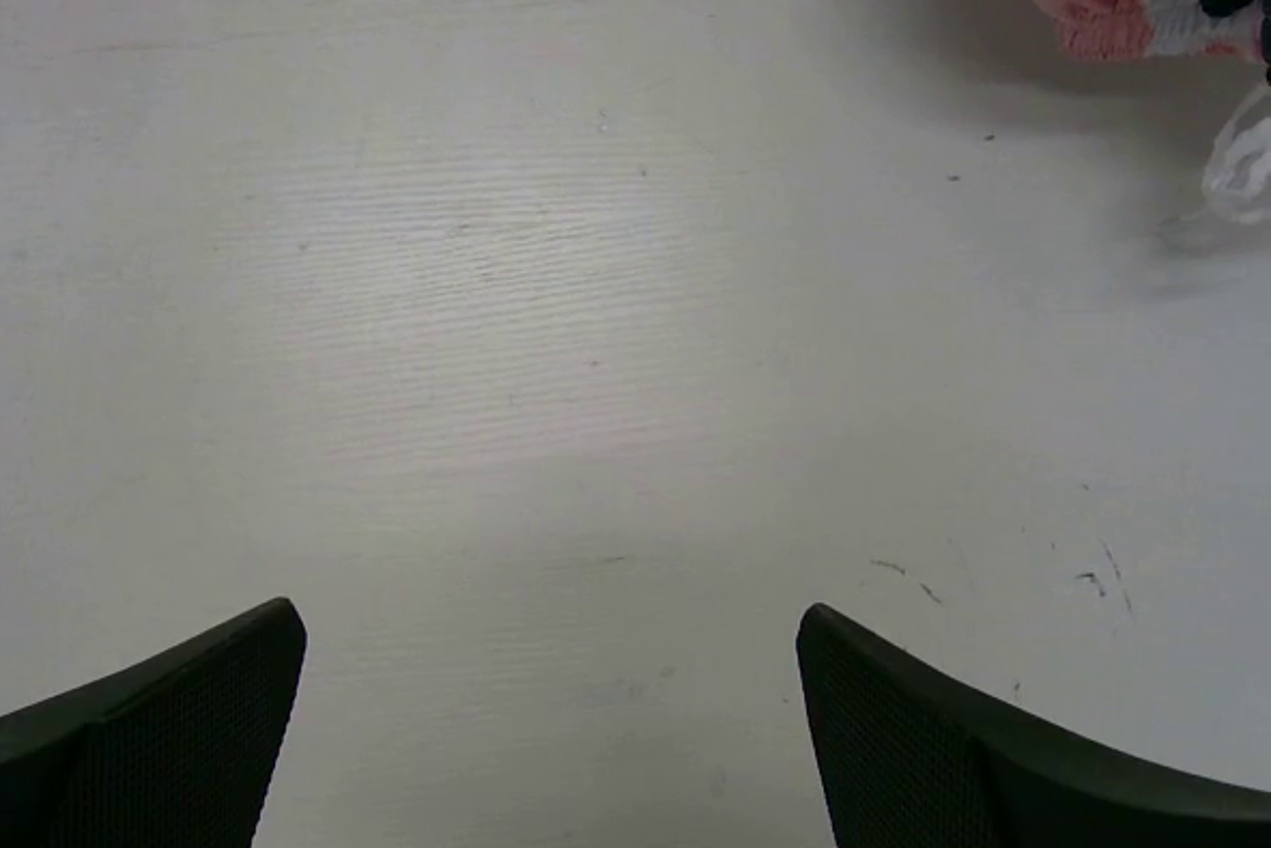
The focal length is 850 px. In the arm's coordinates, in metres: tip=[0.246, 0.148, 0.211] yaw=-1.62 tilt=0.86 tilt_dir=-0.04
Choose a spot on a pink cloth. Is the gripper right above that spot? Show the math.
Pink cloth: at (1095, 31)
Spot straight below the gripper: (578, 554)
Error right in the picture: about 0.186 m
Error up in the picture: about 0.190 m
Picture right, in the arm's axes = (cos(yaw), sin(yaw)) = (cos(-1.62), sin(-1.62)) = (-0.049, -0.999)
Picture up, in the arm's axes = (-sin(yaw), cos(yaw)) = (0.999, -0.049)
Move = error right * picture right + error up * picture up = 0.186 * (-0.049, -0.999) + 0.190 * (0.999, -0.049) = (0.181, -0.195) m
Goal = tip + move = (0.246, 0.148) + (0.181, -0.195) = (0.427, -0.047) m
Length of the move = sqrt(0.181^2 + (-0.195)^2) = 0.266 m
Lined up (within 0.02 m)? 0.266 >= 0.02, so no
